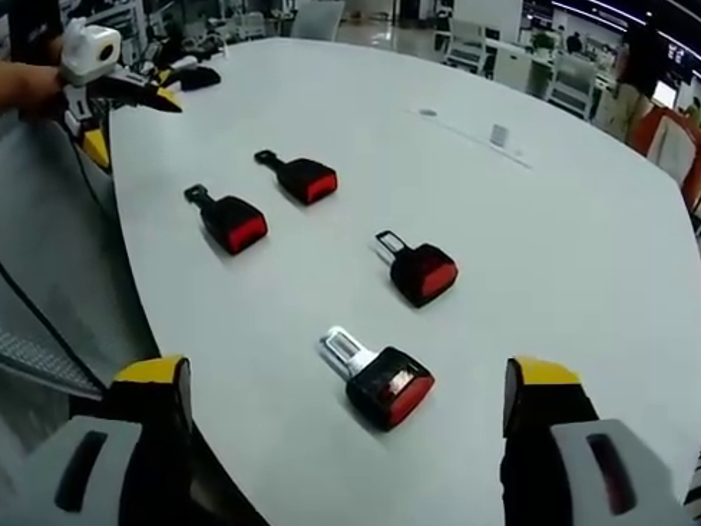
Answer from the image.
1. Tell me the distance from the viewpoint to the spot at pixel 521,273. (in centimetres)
31.6
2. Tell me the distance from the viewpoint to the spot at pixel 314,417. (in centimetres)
20.5
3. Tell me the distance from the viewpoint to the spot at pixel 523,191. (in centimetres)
44.1
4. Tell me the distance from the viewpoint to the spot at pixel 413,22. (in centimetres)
484.5
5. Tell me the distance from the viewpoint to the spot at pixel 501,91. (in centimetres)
93.3
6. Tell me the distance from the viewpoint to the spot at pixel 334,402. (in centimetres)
21.5
